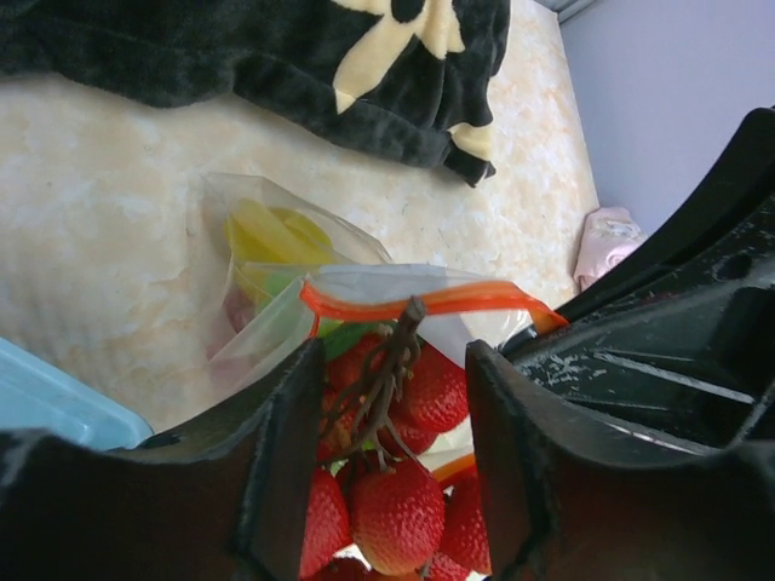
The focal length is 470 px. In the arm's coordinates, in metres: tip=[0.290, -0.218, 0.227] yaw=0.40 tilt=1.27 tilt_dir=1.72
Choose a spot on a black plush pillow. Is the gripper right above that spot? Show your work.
Black plush pillow: pixel (385, 78)
Where the gripper would land: (196, 396)
Error right in the picture ≈ 0.076 m
Error up in the picture ≈ 0.226 m
Picture right, in the arm's axes = (cos(yaw), sin(yaw)) = (cos(0.40), sin(0.40)) = (0.921, 0.389)
Picture up, in the arm's axes = (-sin(yaw), cos(yaw)) = (-0.389, 0.921)
Move = error right * picture right + error up * picture up = 0.076 * (0.921, 0.389) + 0.226 * (-0.389, 0.921) = (-0.018, 0.238) m
New position = tip + move = (0.290, -0.218) + (-0.018, 0.238) = (0.272, 0.020) m
Length of the move = sqrt((-0.018)^2 + 0.238^2) = 0.239 m
Lined up (within 0.02 m)? 0.239 >= 0.02, so no
